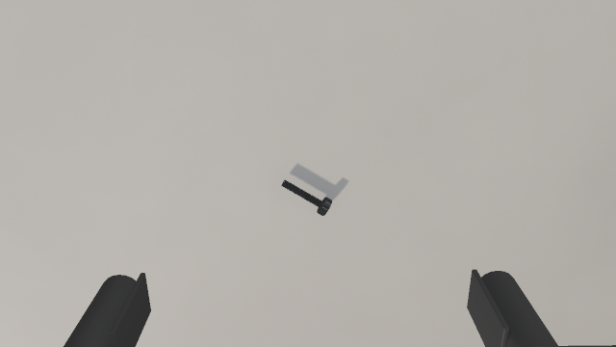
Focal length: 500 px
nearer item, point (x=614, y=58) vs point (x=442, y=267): point (x=614, y=58)
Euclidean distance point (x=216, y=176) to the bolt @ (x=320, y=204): 4.2 cm
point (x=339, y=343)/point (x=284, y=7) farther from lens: point (x=339, y=343)
